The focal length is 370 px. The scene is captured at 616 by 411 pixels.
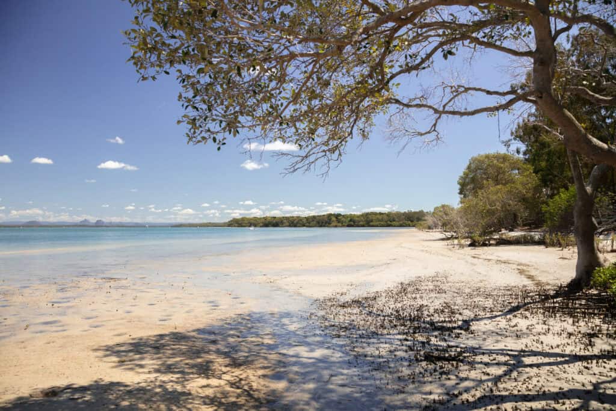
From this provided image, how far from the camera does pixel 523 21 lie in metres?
7.39

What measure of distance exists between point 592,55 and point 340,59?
268 inches

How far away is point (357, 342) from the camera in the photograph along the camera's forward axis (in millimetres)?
7027

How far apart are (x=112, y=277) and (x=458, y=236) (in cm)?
2903

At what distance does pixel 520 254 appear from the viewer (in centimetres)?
2131

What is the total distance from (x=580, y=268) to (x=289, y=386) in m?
9.30

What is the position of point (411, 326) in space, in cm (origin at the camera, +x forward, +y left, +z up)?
(784, -222, -258)

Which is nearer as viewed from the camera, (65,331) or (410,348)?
(410,348)

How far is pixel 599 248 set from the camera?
18.3 metres

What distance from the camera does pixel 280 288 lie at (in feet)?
45.3

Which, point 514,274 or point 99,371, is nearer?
point 99,371

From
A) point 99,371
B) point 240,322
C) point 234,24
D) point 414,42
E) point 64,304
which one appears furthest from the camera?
point 64,304

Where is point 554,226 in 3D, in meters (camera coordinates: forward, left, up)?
(23.62, -15.88, -1.35)

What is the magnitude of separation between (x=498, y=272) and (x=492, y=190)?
27.7m

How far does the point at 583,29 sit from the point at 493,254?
17.8m

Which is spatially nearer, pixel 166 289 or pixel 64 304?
pixel 64 304

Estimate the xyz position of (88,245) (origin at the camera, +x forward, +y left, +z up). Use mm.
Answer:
(45031, 26954, -4867)

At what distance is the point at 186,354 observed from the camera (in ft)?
21.8

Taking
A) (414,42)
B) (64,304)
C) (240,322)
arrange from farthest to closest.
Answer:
1. (64,304)
2. (240,322)
3. (414,42)

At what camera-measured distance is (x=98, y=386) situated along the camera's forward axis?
527 cm

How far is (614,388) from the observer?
445cm

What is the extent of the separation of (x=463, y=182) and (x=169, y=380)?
7094cm

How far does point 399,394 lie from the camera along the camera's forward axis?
4793mm
